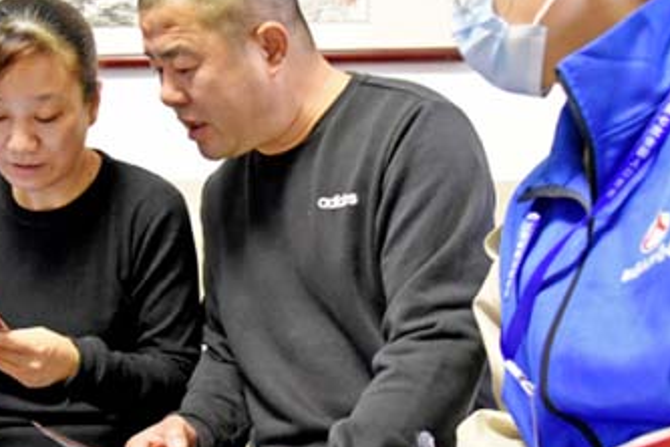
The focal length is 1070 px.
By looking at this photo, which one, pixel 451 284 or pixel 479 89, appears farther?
pixel 479 89

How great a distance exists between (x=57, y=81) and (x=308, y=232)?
0.51 meters

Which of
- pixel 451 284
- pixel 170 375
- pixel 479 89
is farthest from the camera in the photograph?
pixel 479 89

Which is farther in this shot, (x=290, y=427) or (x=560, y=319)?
(x=290, y=427)

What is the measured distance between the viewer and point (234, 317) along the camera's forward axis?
5.02 ft

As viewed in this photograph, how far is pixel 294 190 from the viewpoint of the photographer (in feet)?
4.90

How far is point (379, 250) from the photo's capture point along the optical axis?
4.62 ft

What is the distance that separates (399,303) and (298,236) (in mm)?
212

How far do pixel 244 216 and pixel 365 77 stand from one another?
27 cm

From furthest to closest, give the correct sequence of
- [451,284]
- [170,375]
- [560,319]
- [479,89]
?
[479,89], [170,375], [451,284], [560,319]

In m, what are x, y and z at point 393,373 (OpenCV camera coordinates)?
(0.07, 0.18, 1.26)

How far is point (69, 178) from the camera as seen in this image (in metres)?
1.74

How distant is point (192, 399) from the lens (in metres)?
1.52

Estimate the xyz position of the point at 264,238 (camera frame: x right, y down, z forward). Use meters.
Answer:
(-0.10, 0.02, 1.52)

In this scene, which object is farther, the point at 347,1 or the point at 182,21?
the point at 347,1

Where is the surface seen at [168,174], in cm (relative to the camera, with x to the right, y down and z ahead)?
(-36, -11, 229)

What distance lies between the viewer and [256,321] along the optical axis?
59.0 inches

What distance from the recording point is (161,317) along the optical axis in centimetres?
169

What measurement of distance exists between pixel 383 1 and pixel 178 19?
0.83 meters

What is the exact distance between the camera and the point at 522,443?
1122 mm

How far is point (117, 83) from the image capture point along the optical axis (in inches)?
90.4

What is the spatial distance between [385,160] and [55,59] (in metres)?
0.59

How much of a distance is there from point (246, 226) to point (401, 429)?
447 millimetres
